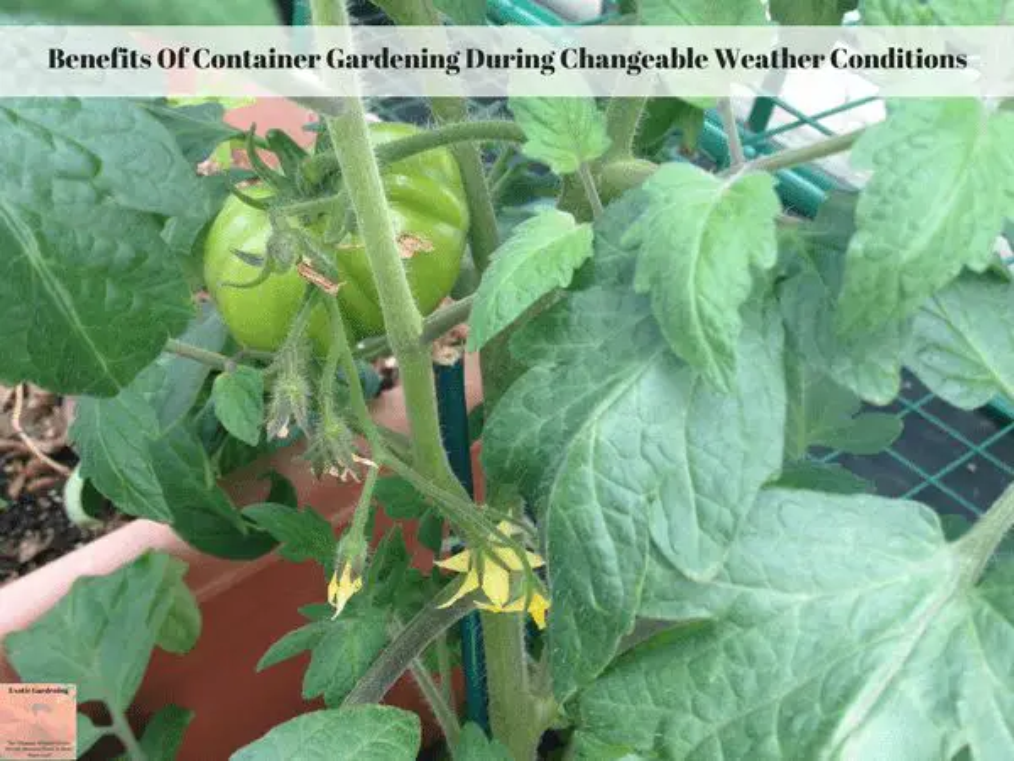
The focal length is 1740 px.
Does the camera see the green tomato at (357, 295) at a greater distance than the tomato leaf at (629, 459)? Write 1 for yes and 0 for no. 1
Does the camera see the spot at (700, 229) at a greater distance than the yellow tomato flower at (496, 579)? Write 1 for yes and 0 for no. 0
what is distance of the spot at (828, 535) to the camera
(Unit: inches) Estimated at 14.9in.
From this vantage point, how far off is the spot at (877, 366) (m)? Estimated at 0.366m.
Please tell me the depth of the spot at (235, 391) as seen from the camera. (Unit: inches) About 17.4in.
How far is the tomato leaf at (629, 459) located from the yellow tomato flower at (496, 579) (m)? The distance is about 0.092m.
